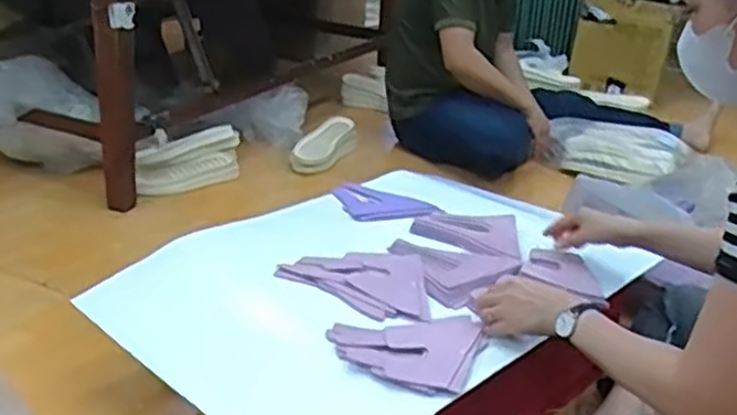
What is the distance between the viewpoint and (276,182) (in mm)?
1986

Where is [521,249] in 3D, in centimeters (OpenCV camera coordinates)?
(25.0, 6.9, 124.1)

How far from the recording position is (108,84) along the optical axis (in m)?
1.61

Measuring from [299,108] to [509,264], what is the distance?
124.2cm

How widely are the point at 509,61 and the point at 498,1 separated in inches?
7.50

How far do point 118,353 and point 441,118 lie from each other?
1.28 meters

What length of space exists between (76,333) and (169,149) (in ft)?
2.43

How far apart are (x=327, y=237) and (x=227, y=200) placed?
68.9 centimetres

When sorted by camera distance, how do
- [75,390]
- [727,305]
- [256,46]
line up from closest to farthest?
[727,305] < [75,390] < [256,46]

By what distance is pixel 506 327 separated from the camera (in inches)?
38.26

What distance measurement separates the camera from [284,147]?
7.213ft

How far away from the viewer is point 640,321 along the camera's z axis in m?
1.28

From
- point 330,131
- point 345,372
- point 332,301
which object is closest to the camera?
point 345,372

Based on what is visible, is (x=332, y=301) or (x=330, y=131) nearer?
(x=332, y=301)

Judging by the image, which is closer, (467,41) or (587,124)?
(467,41)

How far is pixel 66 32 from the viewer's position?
222.4 centimetres

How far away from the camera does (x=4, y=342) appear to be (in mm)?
1272

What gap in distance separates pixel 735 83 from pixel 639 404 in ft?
1.78

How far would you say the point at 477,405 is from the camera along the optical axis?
3.469 feet

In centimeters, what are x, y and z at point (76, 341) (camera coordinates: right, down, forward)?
(-48.5, 22.3, 126.3)

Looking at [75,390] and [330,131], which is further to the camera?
[330,131]

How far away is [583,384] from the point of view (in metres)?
1.24

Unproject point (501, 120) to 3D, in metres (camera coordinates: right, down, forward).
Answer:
(0.369, -0.240, 2.108)
